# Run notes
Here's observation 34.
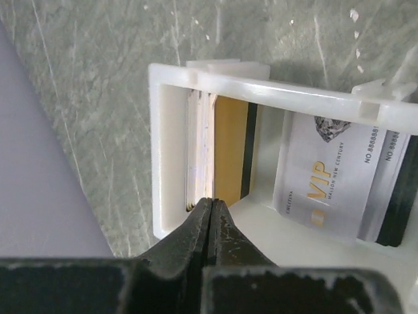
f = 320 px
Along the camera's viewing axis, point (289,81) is 21.5 centimeters out.
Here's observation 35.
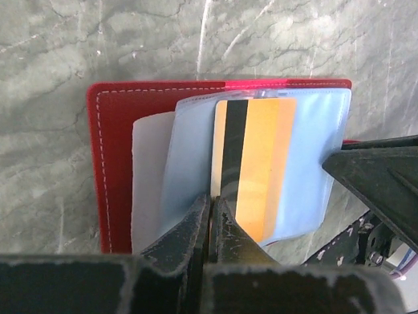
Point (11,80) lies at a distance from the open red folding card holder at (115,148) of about 3.9 centimeters.
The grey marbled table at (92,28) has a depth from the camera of 10.8 centimeters.
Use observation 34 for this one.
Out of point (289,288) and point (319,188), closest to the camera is point (289,288).
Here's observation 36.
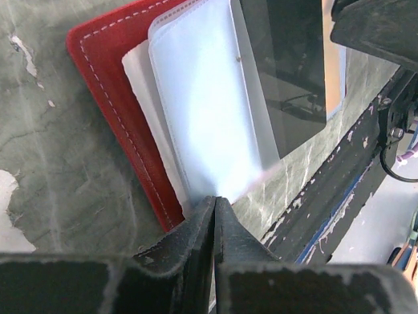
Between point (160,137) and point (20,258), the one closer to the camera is point (20,258).
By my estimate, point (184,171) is 12.6 centimeters from the camera.
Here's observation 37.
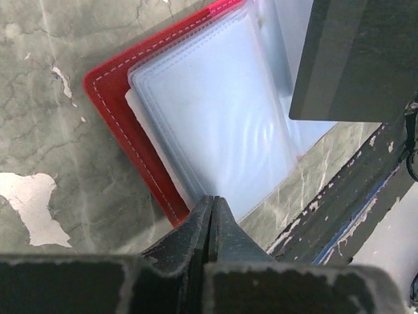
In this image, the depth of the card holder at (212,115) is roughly 13.4 centimeters.
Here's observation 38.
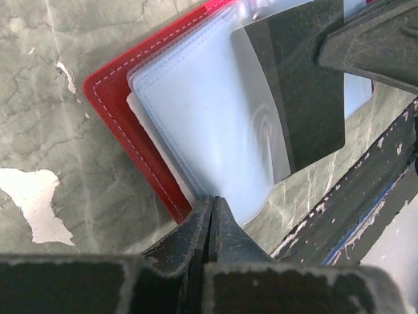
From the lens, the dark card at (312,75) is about 15.0 centimeters away.
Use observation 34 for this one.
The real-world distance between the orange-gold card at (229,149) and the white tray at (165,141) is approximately 4.1 centimeters.
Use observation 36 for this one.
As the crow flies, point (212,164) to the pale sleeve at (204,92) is 3.2 centimeters.
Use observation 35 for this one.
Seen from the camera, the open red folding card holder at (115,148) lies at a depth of 12.2 centimeters.
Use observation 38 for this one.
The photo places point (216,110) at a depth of 13.2 centimeters.
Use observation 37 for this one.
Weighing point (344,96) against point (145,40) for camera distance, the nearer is point (145,40).
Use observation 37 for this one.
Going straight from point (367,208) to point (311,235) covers 7.9 centimeters.
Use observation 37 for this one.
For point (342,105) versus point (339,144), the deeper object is point (339,144).
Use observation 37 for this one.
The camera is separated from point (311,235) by 24.1 centimeters.
